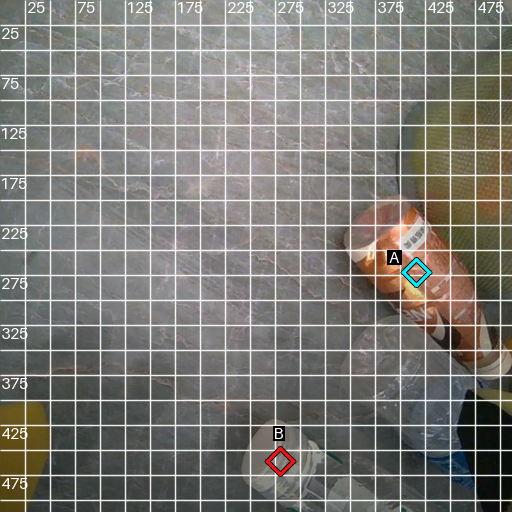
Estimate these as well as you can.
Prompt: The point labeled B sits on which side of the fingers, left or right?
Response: right

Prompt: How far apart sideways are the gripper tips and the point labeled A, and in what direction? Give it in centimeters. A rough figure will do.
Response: right by 10 centimetres

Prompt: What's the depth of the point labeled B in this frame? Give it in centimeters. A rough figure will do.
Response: roughly 23 centimetres

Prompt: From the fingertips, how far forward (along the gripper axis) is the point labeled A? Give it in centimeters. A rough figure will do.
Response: roughly 17 centimetres

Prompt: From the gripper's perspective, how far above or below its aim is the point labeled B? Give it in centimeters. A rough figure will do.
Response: down by 13 centimetres

